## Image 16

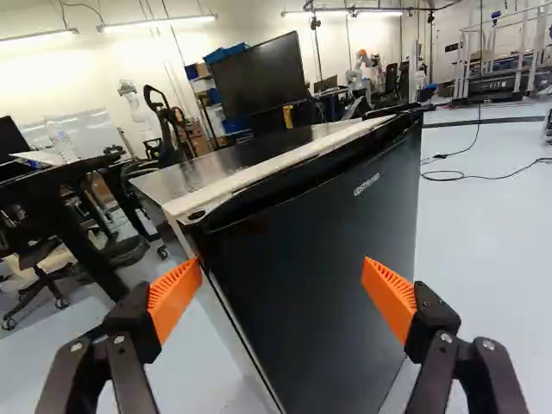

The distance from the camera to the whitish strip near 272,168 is 22.4 cm.
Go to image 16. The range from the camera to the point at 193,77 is 312.6 cm.
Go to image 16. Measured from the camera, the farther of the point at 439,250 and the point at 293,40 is the point at 293,40.
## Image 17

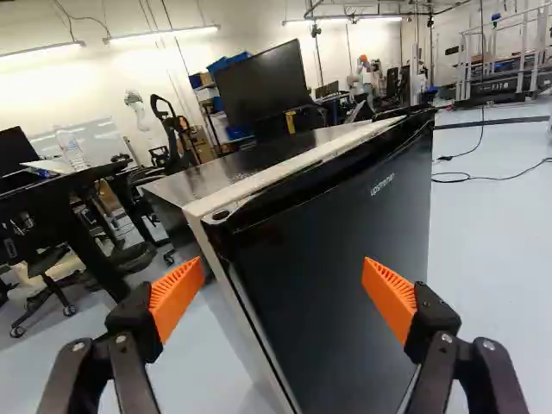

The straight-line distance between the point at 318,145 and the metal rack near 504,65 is 715.2 cm.
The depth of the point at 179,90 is 416.2 cm.
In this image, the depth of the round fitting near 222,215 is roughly 16.5 cm.
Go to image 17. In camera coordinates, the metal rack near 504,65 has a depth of 433.2 cm.
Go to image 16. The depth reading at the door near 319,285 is 26.2 cm.
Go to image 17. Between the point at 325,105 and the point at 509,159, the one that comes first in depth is the point at 509,159.
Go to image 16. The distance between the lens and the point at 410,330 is 11.6 cm.
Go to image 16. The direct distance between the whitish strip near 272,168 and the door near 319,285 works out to 15.5 cm.
